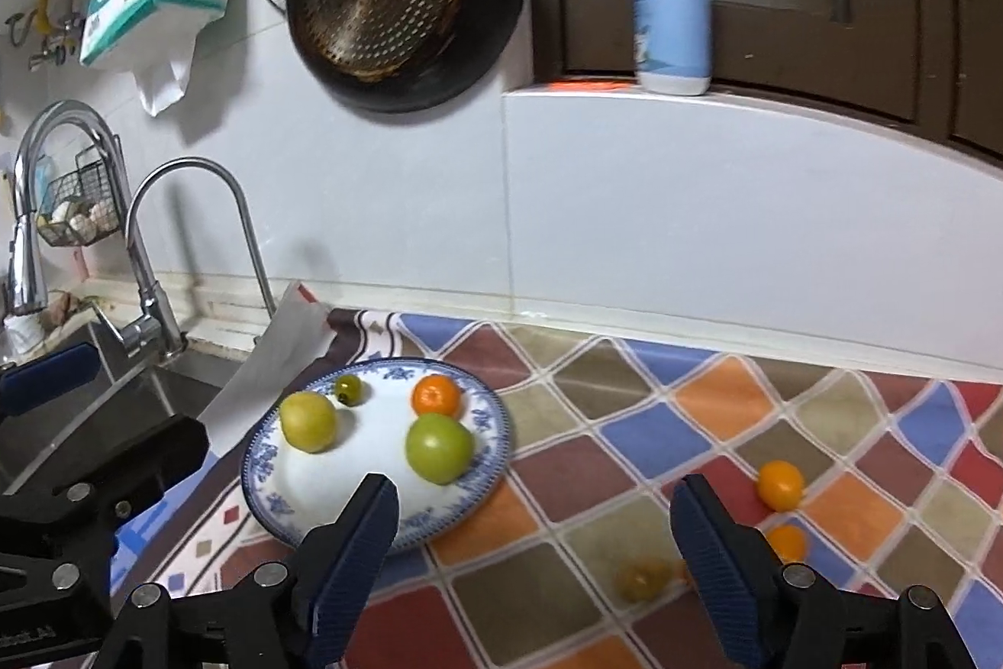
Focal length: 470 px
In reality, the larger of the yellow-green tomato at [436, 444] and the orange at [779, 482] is the yellow-green tomato.
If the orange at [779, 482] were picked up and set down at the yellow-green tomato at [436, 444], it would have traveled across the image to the left.
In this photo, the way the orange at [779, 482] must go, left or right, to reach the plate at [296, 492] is left.
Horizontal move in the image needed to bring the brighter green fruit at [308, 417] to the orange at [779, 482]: right.
